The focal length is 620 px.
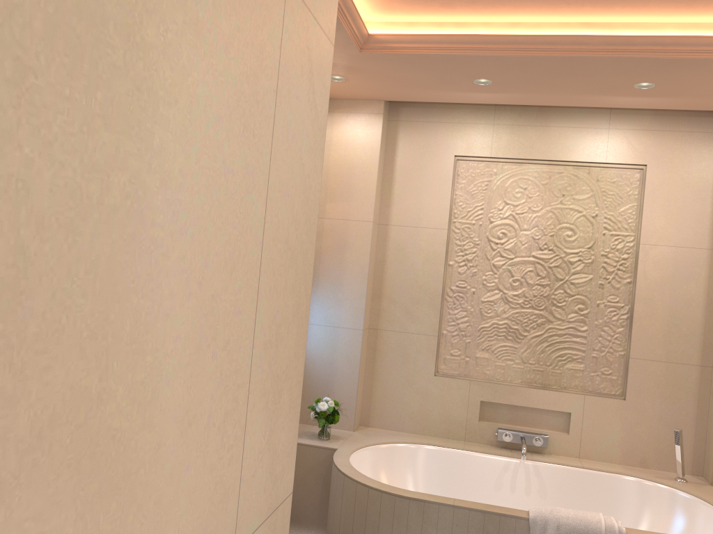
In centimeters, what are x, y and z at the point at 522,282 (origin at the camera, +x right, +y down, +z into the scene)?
(97, 9, 361)

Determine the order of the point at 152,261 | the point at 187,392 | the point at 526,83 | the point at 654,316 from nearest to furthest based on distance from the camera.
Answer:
the point at 152,261
the point at 187,392
the point at 526,83
the point at 654,316

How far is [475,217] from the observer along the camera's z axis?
12.1 feet

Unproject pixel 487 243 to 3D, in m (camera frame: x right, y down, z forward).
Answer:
(0.77, -0.14, 3.66)

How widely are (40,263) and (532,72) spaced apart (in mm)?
2924

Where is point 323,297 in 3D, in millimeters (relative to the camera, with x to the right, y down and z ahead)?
(-198, 181, 3687)

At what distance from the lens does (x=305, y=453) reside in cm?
329

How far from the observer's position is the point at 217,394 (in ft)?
1.96

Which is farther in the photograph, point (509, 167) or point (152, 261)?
point (509, 167)

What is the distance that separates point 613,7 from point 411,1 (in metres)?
0.82

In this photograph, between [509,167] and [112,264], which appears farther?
[509,167]

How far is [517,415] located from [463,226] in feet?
3.79

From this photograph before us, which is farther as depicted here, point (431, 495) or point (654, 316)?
point (654, 316)

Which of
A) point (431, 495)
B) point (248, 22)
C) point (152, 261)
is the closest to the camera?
point (152, 261)

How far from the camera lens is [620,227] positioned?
3502mm

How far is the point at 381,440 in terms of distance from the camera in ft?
11.5

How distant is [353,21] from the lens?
8.62 feet

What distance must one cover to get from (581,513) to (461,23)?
217 cm

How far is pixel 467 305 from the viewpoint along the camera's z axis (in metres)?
3.68

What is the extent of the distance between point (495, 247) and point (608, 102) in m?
0.99

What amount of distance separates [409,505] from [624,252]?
190 centimetres

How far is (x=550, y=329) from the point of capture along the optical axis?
357 cm

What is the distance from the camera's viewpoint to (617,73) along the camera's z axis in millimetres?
2837
